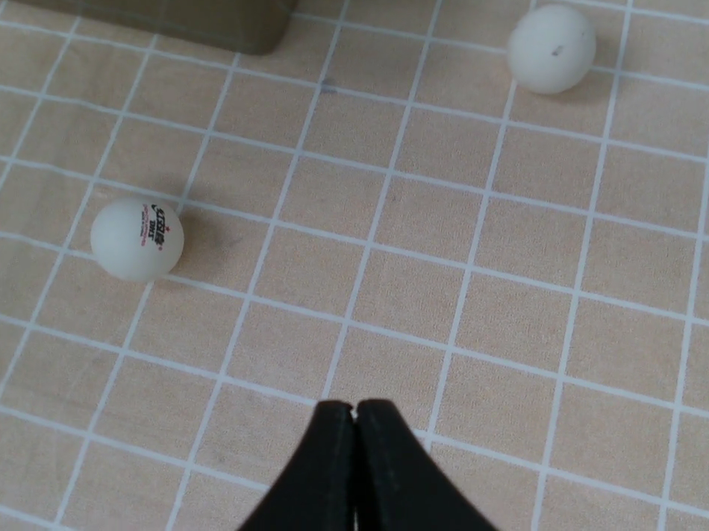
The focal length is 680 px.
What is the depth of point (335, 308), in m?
0.309
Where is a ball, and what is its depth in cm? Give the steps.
Position in the image: (551, 45)
Endpoints: (507, 49), (595, 49)
Size in the image = 595 - 507 = 88 px
Physical size: about 3.8 cm
Depth = focal length * physical size / size in the image = 680 * 3.8 / 88 = 29.4 cm
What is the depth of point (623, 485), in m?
0.275
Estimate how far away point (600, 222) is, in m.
0.312
